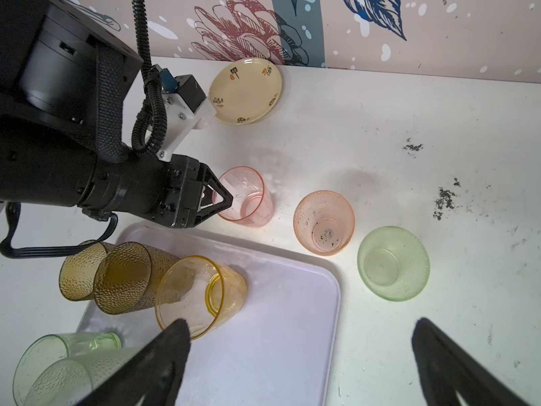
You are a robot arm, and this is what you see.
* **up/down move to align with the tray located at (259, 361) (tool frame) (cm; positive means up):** -22.6
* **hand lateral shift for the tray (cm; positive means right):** -5.8
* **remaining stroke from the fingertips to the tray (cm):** 11.9
